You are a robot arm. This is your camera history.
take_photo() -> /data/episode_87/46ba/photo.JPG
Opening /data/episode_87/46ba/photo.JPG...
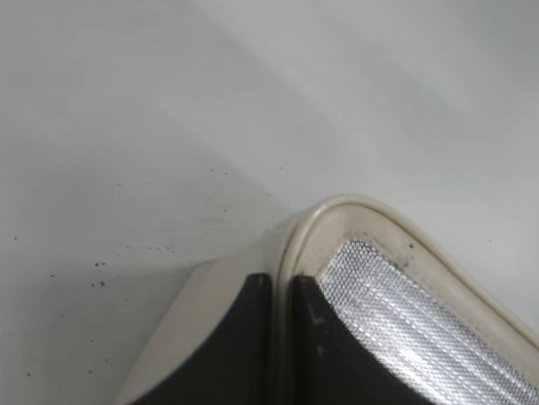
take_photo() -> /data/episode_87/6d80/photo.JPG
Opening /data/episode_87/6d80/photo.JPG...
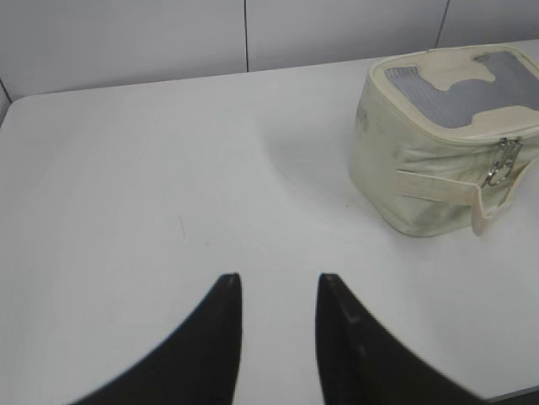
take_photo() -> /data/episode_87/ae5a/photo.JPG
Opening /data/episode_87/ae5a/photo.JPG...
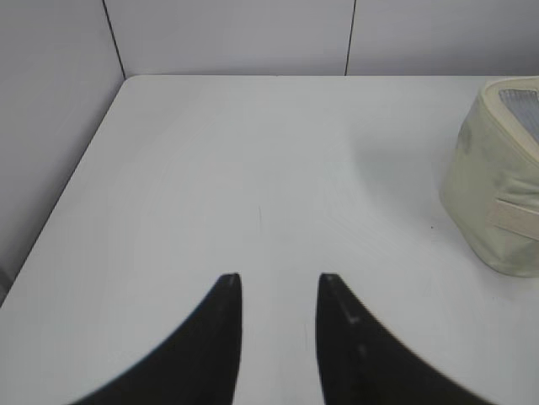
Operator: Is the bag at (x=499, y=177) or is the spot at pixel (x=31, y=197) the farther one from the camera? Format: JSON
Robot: {"value": "spot at pixel (x=31, y=197)"}
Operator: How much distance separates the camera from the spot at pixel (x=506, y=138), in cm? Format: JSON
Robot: {"value_cm": 35.6}
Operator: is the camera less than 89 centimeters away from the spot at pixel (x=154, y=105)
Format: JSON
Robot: {"value": true}
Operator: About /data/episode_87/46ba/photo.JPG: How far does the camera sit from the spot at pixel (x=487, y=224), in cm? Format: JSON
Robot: {"value_cm": 30.1}
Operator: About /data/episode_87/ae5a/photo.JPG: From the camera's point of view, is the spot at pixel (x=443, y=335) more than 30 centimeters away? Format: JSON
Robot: {"value": true}
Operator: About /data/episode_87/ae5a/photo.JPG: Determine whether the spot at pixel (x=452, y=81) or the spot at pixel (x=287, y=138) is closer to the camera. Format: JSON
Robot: {"value": "spot at pixel (x=287, y=138)"}
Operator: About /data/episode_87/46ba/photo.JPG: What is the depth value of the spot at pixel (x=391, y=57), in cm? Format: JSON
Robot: {"value_cm": 29.0}
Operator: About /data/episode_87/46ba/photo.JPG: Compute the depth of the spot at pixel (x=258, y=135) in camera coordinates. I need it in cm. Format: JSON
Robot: {"value_cm": 24.8}
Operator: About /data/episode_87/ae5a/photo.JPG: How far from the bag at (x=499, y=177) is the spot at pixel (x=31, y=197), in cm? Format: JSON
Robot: {"value_cm": 49.8}
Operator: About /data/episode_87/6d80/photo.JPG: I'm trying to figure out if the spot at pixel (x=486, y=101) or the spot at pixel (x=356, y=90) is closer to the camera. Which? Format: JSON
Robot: {"value": "spot at pixel (x=486, y=101)"}
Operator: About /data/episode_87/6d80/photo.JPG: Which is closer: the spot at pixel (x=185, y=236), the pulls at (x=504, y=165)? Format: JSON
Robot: {"value": "pulls at (x=504, y=165)"}
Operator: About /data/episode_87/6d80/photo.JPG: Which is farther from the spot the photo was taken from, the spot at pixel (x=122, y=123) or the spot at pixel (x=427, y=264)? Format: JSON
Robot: {"value": "spot at pixel (x=122, y=123)"}
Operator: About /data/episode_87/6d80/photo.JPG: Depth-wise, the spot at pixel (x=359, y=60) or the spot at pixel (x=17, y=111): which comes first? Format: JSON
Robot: {"value": "spot at pixel (x=17, y=111)"}
